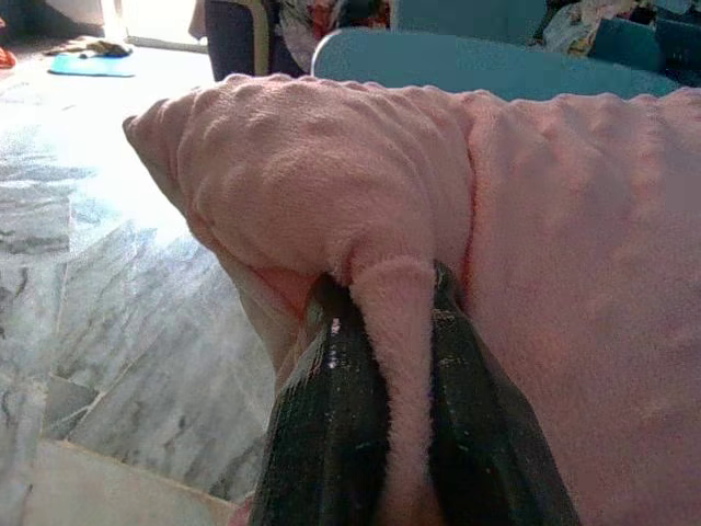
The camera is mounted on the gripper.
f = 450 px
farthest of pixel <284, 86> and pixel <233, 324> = pixel <233, 324>
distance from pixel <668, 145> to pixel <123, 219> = 1.200 m
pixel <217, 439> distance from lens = 0.717 m
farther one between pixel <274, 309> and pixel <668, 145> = pixel <668, 145>
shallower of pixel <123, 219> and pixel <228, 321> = pixel <228, 321>
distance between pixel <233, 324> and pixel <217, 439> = 0.246 m
